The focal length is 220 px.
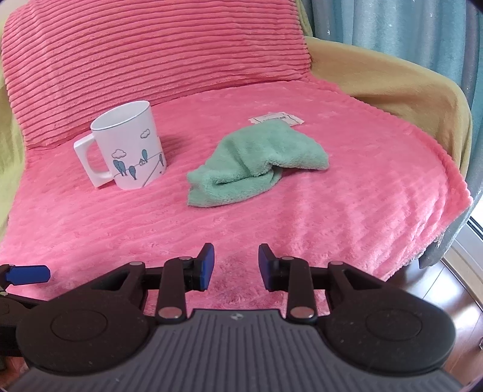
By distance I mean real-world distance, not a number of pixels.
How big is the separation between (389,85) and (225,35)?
432mm

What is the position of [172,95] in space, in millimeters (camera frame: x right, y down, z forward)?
(-163, -254, 507)

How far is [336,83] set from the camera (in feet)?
1.846

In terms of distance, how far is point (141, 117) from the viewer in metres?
0.234

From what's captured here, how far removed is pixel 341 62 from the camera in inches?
20.31

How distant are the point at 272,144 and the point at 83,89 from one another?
46.2 centimetres

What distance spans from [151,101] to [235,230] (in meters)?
0.434

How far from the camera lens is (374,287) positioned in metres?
0.067

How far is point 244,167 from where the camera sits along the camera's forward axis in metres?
0.253

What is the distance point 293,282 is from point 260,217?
15.9 centimetres

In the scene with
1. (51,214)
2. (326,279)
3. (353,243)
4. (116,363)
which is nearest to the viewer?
(116,363)

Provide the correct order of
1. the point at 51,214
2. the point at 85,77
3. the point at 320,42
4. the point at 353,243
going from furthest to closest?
the point at 320,42 → the point at 85,77 → the point at 51,214 → the point at 353,243

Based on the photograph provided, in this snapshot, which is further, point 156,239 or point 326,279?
point 156,239

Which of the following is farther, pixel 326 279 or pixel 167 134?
pixel 167 134

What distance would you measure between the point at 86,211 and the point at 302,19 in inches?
32.29

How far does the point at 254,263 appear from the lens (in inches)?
7.78

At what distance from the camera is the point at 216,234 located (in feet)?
0.723

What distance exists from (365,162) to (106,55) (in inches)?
22.11

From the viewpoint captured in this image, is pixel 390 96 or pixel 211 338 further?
pixel 390 96

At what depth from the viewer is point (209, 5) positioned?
41.4 cm

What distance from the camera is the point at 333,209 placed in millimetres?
236

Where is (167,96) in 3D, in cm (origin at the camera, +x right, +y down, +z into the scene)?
(-17.4, -25.1, 50.2)

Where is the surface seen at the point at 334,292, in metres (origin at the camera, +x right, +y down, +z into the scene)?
(0.037, 0.036, 0.074)
